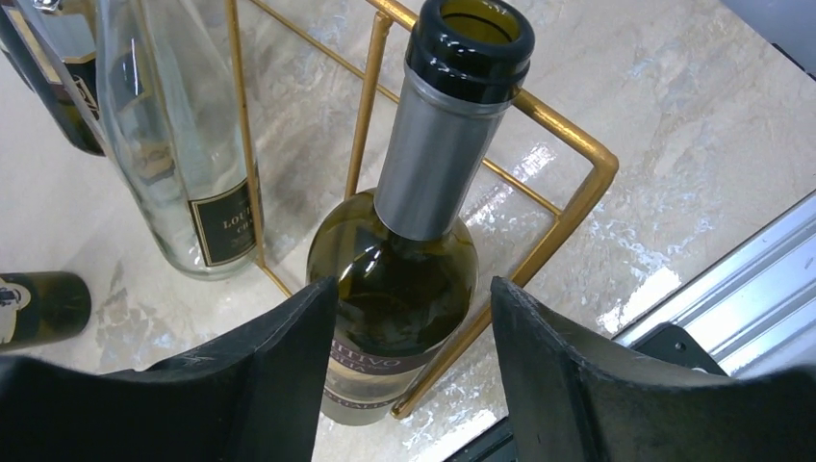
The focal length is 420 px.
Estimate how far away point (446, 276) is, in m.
0.16
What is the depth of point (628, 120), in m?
0.30
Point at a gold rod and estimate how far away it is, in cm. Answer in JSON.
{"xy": [383, 23], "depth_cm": 13.1}
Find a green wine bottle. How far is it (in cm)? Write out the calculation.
Pixel: (43, 297)
Opposite edges: (43, 272), (46, 342)
Size in pixels = √((46 - 43)² + (342 - 272)²) = 70 px
True size ≈ 6.9 cm
Depth = focal length × true size / size in pixels = 420 × 6.9 / 70 = 41.4 cm
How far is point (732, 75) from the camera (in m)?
0.28
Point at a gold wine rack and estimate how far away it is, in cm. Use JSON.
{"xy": [534, 113], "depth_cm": 11.5}
